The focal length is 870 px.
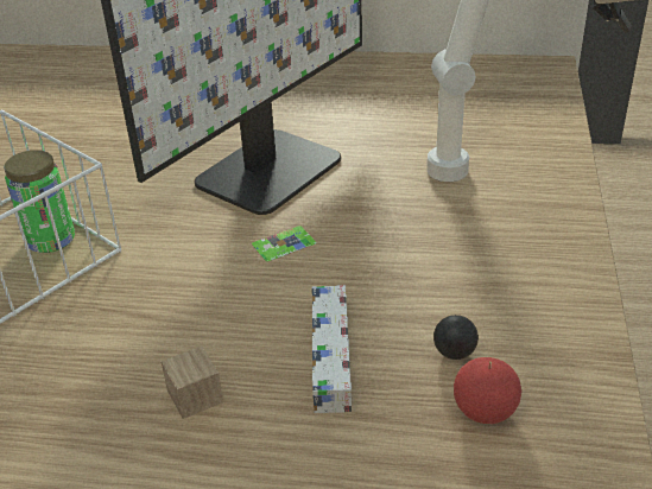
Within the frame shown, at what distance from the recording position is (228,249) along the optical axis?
4.309 ft

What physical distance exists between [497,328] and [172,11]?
608mm

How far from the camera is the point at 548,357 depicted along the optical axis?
110.8 cm

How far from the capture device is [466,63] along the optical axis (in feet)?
4.328

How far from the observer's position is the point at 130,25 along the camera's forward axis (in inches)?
44.01

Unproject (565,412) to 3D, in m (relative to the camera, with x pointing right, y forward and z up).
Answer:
(0.286, 1.035, -0.200)

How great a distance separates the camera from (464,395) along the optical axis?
0.994 metres

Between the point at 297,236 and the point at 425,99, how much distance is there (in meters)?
0.489

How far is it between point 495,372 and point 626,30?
0.685 metres

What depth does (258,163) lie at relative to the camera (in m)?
1.459

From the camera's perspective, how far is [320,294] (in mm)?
1161

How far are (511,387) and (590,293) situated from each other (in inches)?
11.08

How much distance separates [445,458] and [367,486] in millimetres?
97

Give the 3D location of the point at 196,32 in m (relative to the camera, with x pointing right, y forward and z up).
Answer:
(-0.182, 1.220, 0.298)

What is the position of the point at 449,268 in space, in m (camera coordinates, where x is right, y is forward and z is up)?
(0.179, 1.257, -0.035)

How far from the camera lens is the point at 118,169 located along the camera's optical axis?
1510 mm

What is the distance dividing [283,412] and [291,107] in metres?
0.770

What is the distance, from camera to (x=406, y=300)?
1.205 metres
